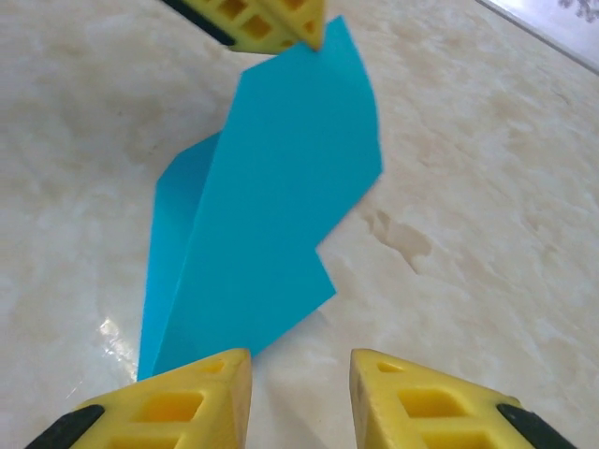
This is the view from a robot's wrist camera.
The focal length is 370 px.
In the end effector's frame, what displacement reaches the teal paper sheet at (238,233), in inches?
left: 0.9 inches, up: 0.4 inches, forward: 2.2 inches

